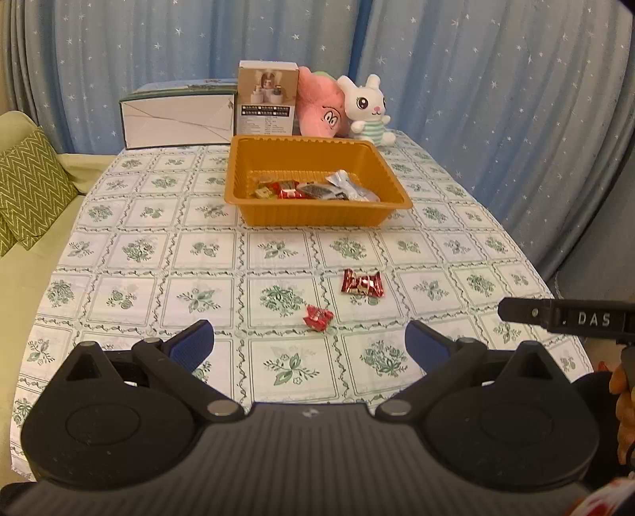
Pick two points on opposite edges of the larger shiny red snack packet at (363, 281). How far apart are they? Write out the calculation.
Actual size ≈ 5.0 cm
Endpoints: (343, 279), (382, 284)
Apparent size = √((382 − 343)² + (284 − 279)²) = 39 px
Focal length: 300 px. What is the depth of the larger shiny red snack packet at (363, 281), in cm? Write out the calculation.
Depth = focal length × actual size / apparent size = 300 × 5.0 / 39 = 38.5 cm
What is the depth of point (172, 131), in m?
0.576
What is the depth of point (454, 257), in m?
0.440
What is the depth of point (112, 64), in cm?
75.0
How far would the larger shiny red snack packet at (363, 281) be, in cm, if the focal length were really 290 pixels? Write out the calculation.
Depth = focal length × actual size / apparent size = 290 × 5.0 / 39 = 37.2 cm
